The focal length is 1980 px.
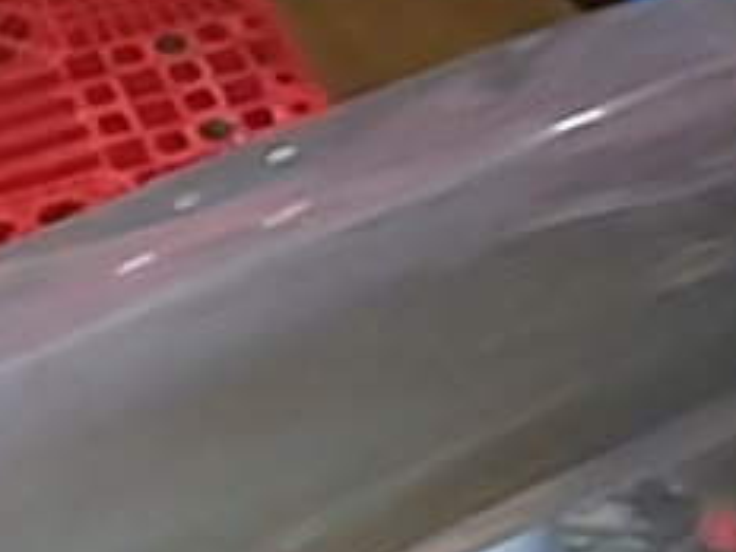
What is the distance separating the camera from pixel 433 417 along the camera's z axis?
40.4cm

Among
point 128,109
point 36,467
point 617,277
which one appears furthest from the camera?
point 128,109

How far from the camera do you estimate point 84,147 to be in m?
1.964

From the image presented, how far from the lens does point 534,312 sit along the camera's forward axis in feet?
1.338

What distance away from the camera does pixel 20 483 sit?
14.71 inches

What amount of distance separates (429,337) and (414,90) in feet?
0.288

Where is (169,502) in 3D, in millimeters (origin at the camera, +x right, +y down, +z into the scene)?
(-38, 44, 383)

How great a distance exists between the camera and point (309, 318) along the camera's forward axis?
0.393 metres

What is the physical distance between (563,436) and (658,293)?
3.8 cm

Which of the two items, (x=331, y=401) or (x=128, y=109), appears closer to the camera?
(x=331, y=401)

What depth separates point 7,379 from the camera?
1.267 ft

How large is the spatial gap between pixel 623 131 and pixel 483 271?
47 mm

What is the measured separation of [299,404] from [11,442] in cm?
5.6

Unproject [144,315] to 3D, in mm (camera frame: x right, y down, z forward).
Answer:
(-44, 8, 394)

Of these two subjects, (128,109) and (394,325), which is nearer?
(394,325)

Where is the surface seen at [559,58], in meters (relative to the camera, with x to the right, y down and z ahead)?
(0.044, -0.050, 0.453)

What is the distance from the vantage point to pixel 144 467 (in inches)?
15.00

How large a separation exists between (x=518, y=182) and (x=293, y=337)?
0.195 feet

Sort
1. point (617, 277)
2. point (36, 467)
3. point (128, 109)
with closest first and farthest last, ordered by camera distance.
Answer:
point (36, 467)
point (617, 277)
point (128, 109)

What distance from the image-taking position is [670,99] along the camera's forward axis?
425 mm

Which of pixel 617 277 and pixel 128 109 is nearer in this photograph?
pixel 617 277

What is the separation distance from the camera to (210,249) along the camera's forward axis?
408 mm

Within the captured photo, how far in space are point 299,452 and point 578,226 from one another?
0.249ft
